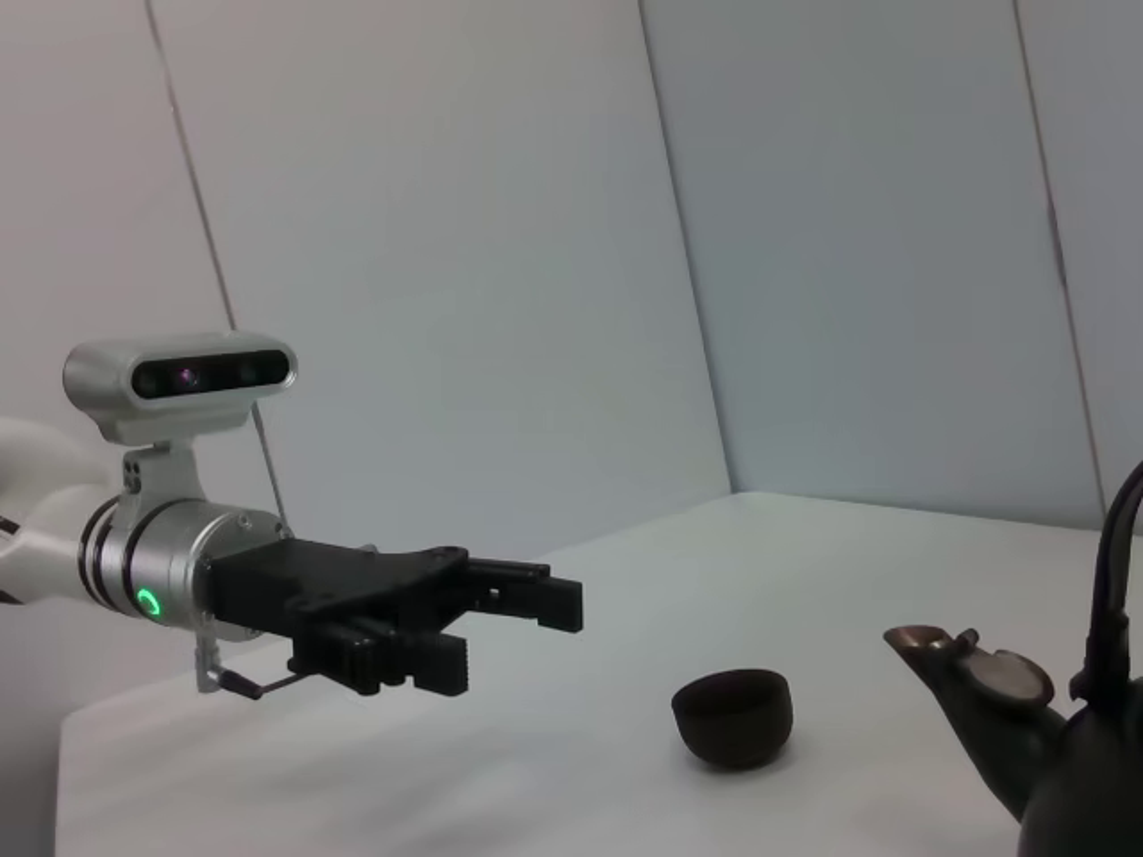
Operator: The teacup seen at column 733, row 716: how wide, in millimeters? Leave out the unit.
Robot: 48
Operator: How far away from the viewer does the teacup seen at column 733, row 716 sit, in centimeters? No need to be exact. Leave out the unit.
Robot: 45
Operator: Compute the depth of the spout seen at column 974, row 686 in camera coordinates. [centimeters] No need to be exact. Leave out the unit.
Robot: 29
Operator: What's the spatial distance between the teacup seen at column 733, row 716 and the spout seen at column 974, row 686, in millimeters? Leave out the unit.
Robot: 175
